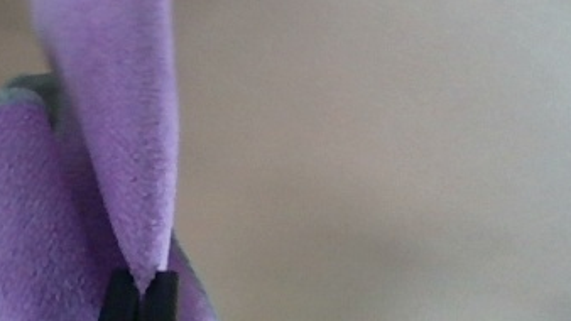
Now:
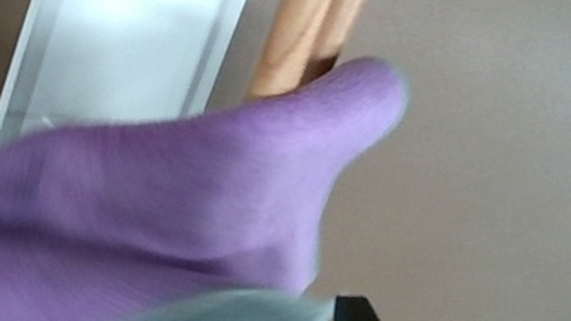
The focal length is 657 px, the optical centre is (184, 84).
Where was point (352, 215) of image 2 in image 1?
[244, 16]
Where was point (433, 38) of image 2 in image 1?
out of view
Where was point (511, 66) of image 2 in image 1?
out of view
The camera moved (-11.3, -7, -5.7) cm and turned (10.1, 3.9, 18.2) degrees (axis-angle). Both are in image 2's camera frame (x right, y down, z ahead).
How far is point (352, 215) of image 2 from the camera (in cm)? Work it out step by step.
Match in image 1: (244, 16)
Lens distortion: small
Without the rotation = (244, 16) rotated by (-10.1, -3.9, -18.2) degrees = (194, 122)
Disparity in x = 194 − 352 = -158 px
Pixels from centre = 194 − 184 = 10 px
Depth = (focal length × move right − pixels from centre × move ahead) / disparity = (657 × (-11.3) − 10 × (-5.7)) / (-158) = (-7424.1 − (-57)) / (-158) = -7367.1 / (-158) = 46.6 cm
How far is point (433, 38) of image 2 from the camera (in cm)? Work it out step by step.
Match in image 1: out of view, so can't triangulate
Depth ≈ 43.7 cm
